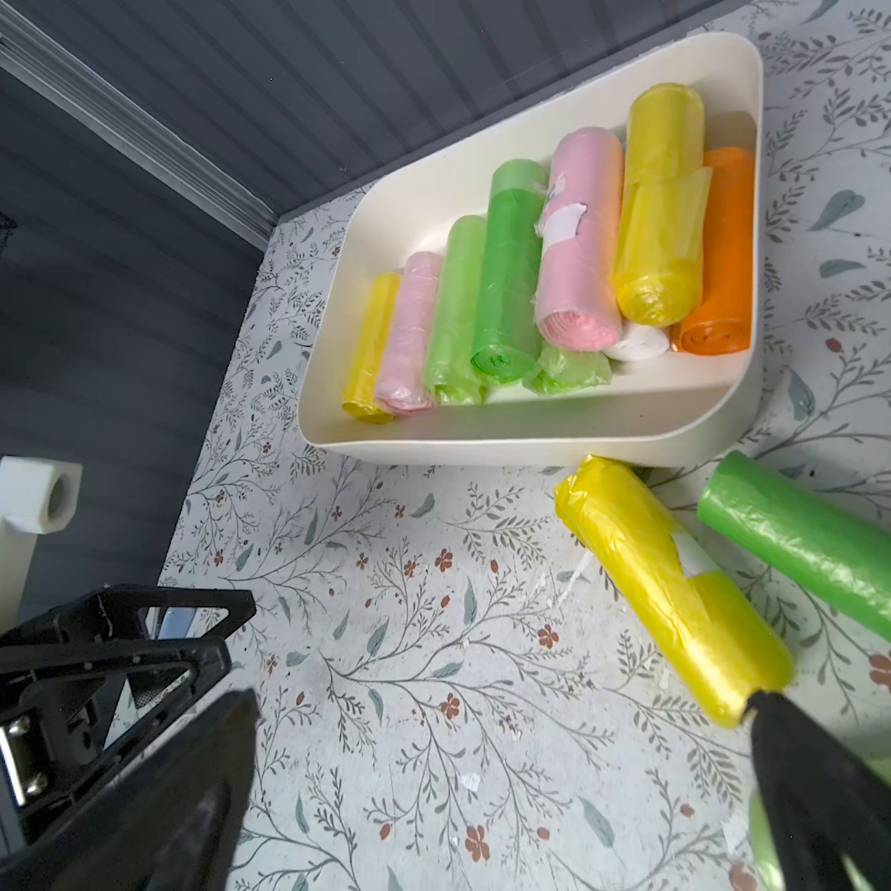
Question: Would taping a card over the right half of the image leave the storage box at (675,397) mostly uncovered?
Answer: no

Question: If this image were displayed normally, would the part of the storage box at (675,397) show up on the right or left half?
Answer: right

